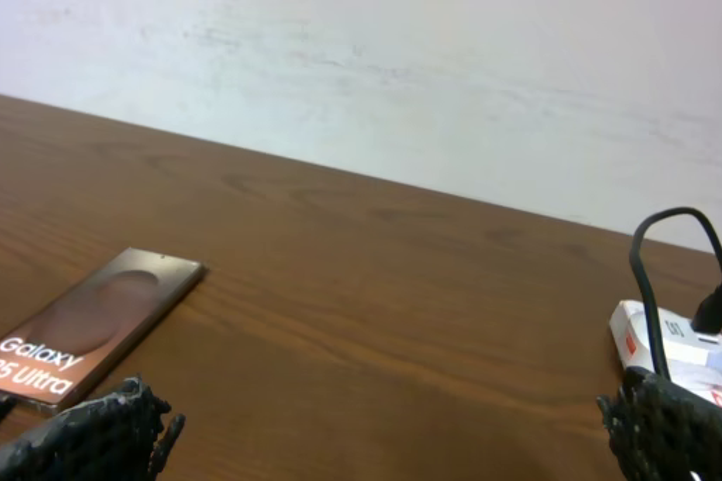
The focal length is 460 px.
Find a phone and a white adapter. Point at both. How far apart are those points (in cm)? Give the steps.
Phone: at (48, 360), depth ≈ 28.7 cm
White adapter: at (705, 364), depth ≈ 29.4 cm
Gap across the image ≈ 42.3 cm
Depth gap = 29.4 − 28.7 = 0.7 cm
Total distance = √(gap across the image² + depth gap²) = √(42.3² + 0.7²) = 42.3 cm
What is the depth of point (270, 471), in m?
0.248
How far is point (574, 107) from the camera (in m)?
0.516
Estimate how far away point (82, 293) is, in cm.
34.7
